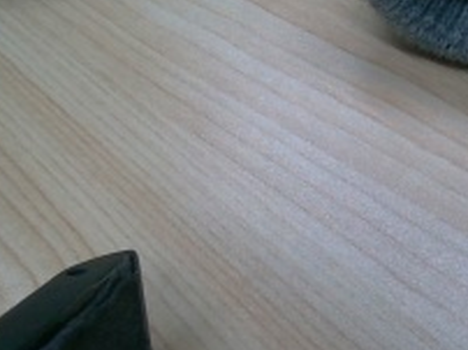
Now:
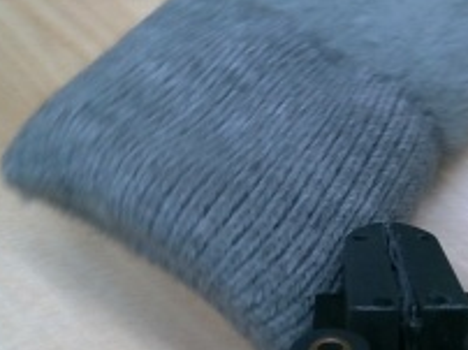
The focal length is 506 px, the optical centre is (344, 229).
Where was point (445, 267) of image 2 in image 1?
on the gripper
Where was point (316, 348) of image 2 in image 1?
on the gripper
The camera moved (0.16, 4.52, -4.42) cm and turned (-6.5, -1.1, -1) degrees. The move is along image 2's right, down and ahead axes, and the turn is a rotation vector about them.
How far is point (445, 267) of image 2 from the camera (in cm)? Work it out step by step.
In image 1: it moves with the camera, so can't triangulate
Estimated depth ≈ 8.7 cm
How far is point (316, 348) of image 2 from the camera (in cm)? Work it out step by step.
In image 1: it moves with the camera, so can't triangulate
Estimated depth ≈ 7.0 cm
